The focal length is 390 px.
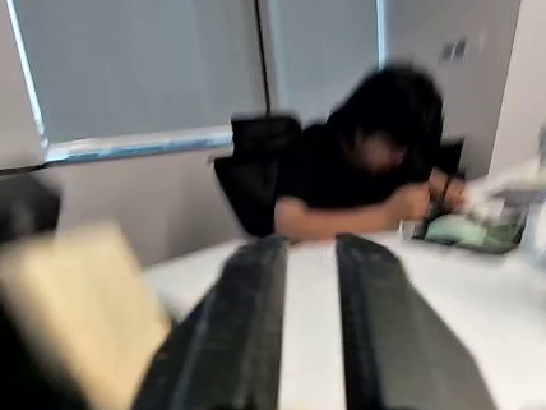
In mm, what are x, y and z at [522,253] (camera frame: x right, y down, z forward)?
(429, 83, 635)

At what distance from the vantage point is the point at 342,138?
0.939 metres

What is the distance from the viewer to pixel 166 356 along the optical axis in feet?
0.211

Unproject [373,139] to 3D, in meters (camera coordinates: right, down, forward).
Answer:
(0.231, -0.149, 0.888)

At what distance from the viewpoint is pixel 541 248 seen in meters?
0.590

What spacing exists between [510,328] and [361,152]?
556mm

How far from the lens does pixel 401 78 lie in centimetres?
87.5

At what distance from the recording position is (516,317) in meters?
0.448

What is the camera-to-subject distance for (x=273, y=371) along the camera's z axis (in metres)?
0.066

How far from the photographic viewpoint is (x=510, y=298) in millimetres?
495

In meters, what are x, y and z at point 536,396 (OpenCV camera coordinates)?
(0.231, 0.168, 0.314)

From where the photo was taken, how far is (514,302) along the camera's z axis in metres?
0.483

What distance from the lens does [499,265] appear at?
0.601m
